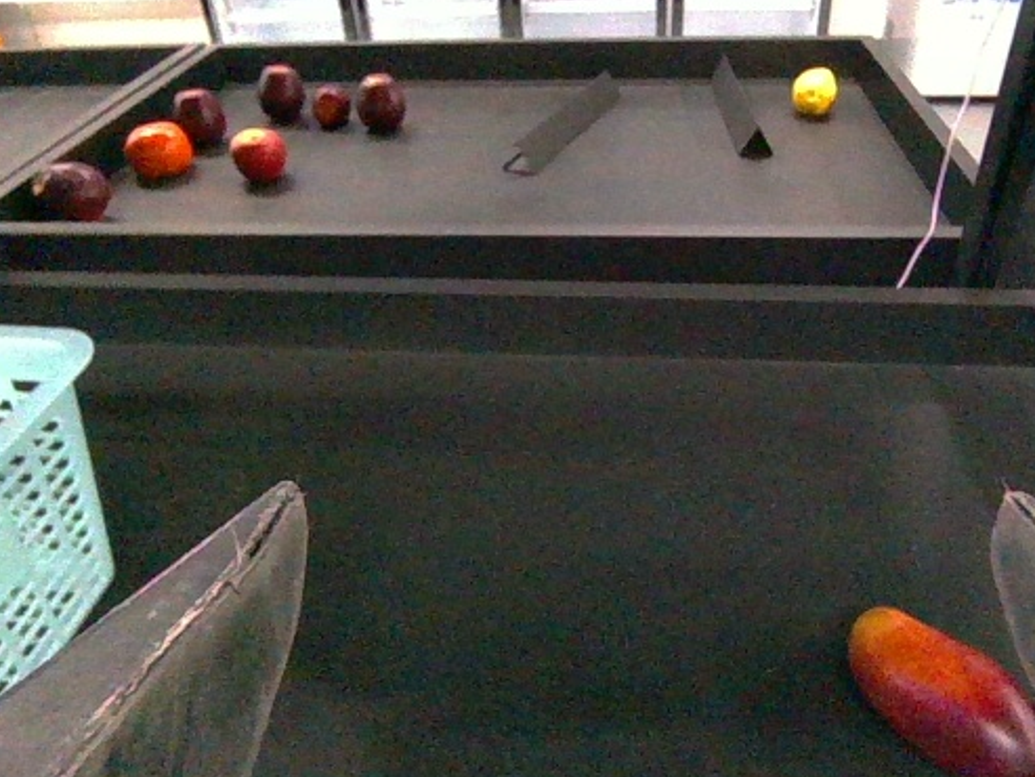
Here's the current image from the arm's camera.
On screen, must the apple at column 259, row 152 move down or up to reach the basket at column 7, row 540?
down
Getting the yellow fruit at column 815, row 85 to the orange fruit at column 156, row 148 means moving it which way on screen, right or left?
left
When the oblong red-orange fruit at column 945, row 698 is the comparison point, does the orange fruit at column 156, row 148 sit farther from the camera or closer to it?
farther
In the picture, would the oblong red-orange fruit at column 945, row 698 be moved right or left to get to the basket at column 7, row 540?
left
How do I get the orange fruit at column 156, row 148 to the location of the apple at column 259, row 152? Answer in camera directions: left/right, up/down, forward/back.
right: 16 cm, down: 1 cm, back: 3 cm
